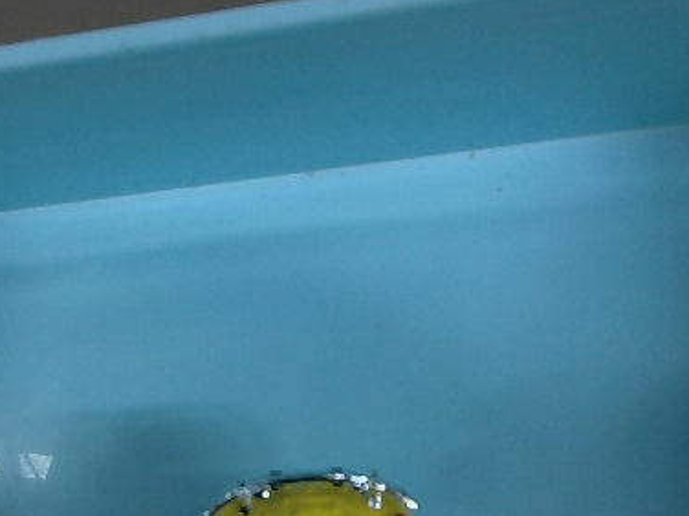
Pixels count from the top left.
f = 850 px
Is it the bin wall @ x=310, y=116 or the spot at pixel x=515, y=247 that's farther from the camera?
The spot at pixel x=515, y=247
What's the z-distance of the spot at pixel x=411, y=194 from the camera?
About 24.0 centimeters
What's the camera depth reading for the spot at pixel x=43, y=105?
About 16.0 centimeters
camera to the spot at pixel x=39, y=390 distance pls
About 24.0 centimeters
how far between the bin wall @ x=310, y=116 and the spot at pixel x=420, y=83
About 2.7 centimeters
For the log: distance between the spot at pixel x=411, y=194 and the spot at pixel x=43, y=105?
About 11.1 centimeters
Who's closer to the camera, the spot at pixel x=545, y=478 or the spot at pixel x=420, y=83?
The spot at pixel x=420, y=83
